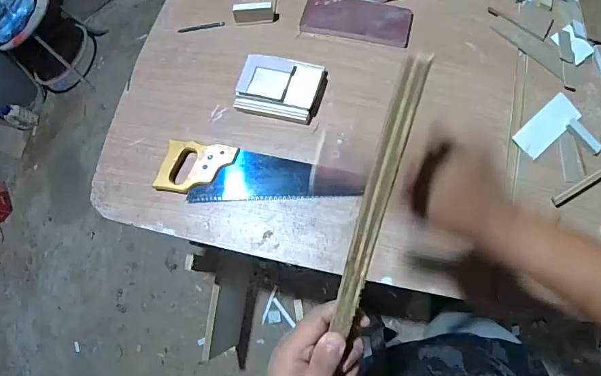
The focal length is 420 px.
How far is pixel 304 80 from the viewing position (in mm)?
742

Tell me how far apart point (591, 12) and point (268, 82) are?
764 millimetres

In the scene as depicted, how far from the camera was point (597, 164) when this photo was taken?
2.244ft

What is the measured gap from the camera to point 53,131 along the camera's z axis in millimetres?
1738

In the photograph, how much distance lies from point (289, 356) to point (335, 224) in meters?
0.417

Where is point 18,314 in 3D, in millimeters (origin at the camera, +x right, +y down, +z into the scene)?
(-1343, 516, 1557)

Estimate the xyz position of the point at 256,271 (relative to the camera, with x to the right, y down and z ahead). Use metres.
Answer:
(-0.157, 0.283, 1.433)

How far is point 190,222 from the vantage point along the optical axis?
0.739 meters

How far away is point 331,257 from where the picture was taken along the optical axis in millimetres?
703

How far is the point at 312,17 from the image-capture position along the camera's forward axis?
805 millimetres

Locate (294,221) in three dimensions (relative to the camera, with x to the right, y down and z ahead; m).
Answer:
(-0.010, 0.057, 0.719)

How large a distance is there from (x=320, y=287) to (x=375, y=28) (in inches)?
34.67

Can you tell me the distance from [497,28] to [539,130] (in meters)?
0.250

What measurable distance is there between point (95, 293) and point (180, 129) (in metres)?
1.093

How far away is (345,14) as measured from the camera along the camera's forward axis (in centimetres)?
79.2

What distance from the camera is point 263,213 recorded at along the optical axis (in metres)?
0.730

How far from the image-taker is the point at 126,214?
76.4 centimetres
